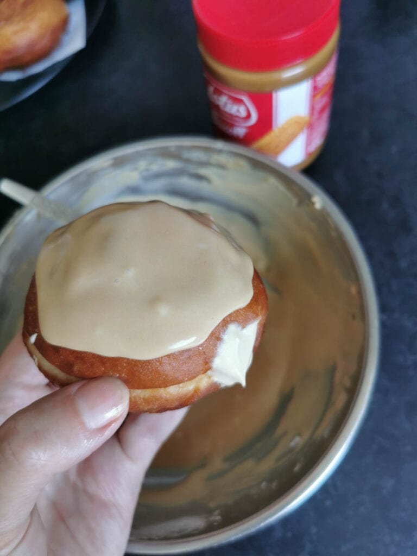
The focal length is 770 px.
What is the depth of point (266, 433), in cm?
36.5
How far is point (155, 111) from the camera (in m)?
0.47
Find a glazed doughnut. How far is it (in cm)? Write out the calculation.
Pixel: (168, 364)
Opposite edges: (26, 298), (264, 318)
Size in pixels = sqrt((264 - 26)^2 + (318 - 298)^2) = 239 px
Physical size ≈ 9.7 cm
Depth = focal length * physical size / size in pixels = 770 * 9.7 / 239 = 31.3 cm
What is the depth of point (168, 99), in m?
0.48
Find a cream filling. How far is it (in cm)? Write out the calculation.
Pixel: (234, 354)
Opposite edges: (222, 385), (255, 320)
Size in pixels = sqrt((255 - 222)^2 + (385 - 320)^2) = 73 px
Physical size ≈ 3.0 cm
Depth = focal length * physical size / size in pixels = 770 * 3.0 / 73 = 31.6 cm
